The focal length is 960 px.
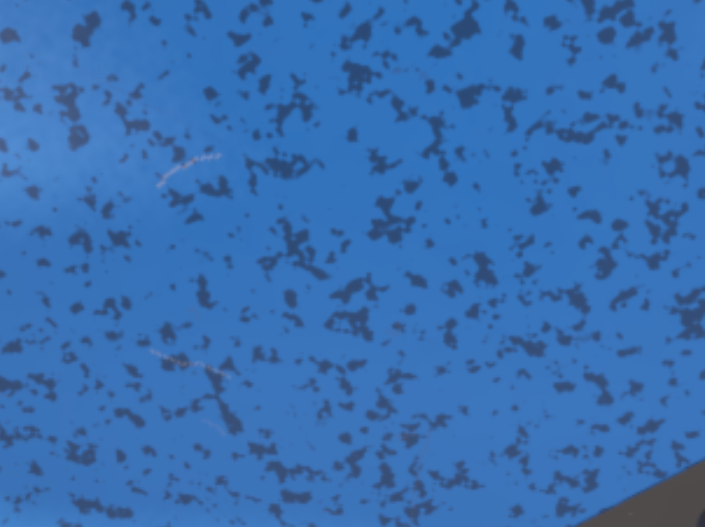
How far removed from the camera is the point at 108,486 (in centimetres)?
14.3

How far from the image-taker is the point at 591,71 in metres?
0.108

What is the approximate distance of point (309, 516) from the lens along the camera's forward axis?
0.466 feet

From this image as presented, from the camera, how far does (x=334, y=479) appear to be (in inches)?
5.46

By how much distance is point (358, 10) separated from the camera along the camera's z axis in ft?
0.355

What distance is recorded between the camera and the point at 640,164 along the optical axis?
0.370 ft

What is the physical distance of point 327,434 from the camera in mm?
135
